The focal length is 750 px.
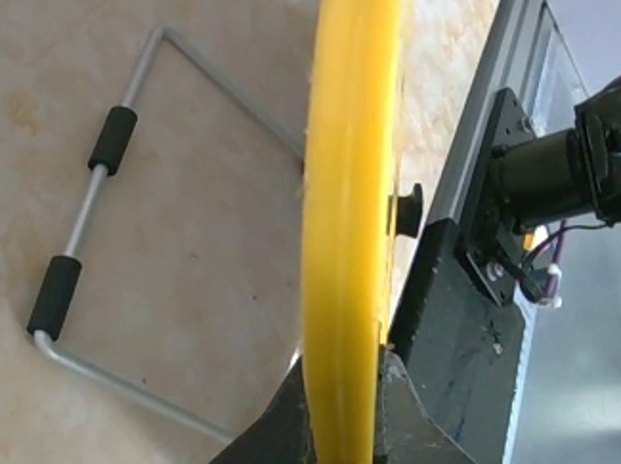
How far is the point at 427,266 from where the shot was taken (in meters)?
0.46

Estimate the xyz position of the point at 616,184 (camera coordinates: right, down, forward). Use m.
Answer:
(0.191, -0.030, 0.460)

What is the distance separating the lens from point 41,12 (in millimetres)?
270

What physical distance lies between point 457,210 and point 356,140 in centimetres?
44.6

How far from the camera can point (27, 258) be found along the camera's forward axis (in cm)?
24.3

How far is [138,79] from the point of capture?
29.8cm

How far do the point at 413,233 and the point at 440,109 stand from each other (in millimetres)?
150

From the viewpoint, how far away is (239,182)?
13.16 inches

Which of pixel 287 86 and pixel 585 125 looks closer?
pixel 287 86

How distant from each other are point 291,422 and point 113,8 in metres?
0.24

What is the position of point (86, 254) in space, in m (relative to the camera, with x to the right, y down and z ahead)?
(-0.077, 0.008, 0.262)

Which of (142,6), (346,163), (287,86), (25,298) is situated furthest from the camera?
(287,86)

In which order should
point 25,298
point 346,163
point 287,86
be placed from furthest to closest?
1. point 287,86
2. point 25,298
3. point 346,163

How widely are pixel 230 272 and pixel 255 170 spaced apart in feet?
0.18

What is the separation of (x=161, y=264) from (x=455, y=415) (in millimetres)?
224

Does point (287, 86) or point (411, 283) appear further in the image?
point (411, 283)

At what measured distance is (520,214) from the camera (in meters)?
0.52

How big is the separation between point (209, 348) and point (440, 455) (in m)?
0.21

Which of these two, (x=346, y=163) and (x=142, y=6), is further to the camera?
(x=142, y=6)

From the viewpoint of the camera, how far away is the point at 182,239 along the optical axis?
299 millimetres

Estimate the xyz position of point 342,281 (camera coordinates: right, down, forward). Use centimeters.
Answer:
(0.3, 0.4, 6.5)

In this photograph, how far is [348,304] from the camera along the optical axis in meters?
0.07

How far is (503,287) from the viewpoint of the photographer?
20.10 inches
